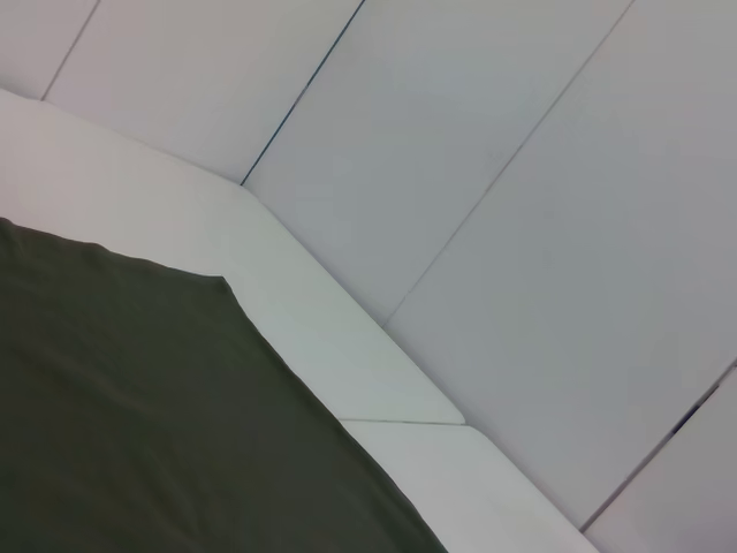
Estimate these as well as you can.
Operator: Farther one, point column 425, row 252 or point column 669, row 81? Tell me briefly.
Robot: Probably point column 425, row 252.
Operator: Point column 555, row 225 is how far from the camera in centimetres? Tell me briefly.
Robot: Somewhere near 93.6 centimeters.
Operator: Is the camera more than 70 centimeters away from point column 185, row 119? Yes or no?
Robot: yes
Operator: Length of the straight line joining point column 669, row 505 and point column 555, row 225 in centimetres? Tell me briefly.
Robot: The distance is about 36.6 centimeters.
